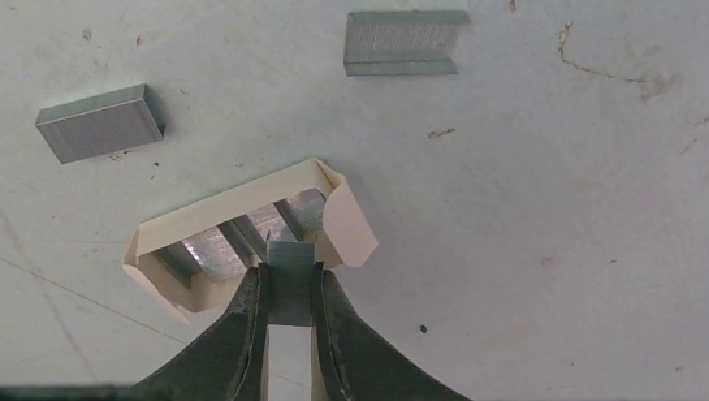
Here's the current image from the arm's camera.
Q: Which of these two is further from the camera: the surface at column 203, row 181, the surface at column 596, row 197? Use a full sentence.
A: From the camera's viewpoint, the farther of the surface at column 203, row 181 and the surface at column 596, row 197 is the surface at column 596, row 197.
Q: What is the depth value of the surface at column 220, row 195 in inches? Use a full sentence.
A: The estimated depth of the surface at column 220, row 195 from the camera is 5.9 in.
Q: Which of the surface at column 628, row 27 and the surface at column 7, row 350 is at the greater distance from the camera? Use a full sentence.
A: Ranking the surface at column 628, row 27 and the surface at column 7, row 350 by depth, the farther comes out as the surface at column 7, row 350.
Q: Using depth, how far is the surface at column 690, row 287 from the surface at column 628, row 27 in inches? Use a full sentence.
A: The Euclidean distance from the surface at column 690, row 287 to the surface at column 628, row 27 measures 5.3 in.
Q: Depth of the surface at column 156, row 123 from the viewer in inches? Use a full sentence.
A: Looking through the camera, the surface at column 156, row 123 is about 5.1 in away.
